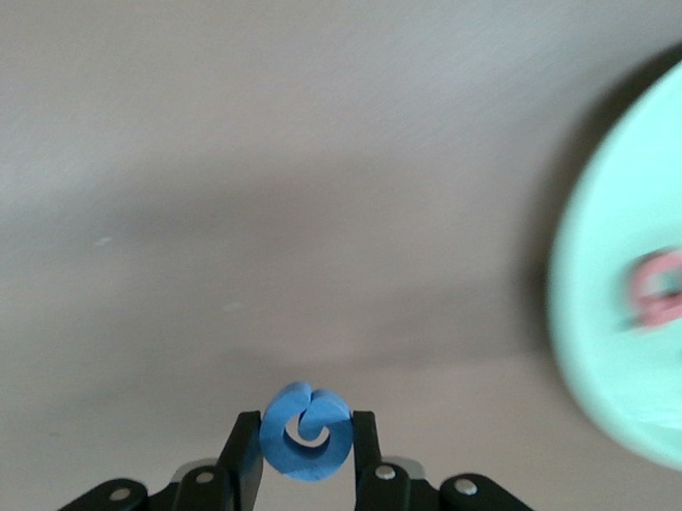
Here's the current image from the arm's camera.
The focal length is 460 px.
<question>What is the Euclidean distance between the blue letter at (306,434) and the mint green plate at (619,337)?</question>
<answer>6.0 in</answer>
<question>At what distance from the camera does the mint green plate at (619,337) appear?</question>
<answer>8.2 in</answer>
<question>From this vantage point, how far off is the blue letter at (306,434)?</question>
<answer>5.7 in</answer>
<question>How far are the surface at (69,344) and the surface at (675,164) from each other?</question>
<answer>11.0 in</answer>
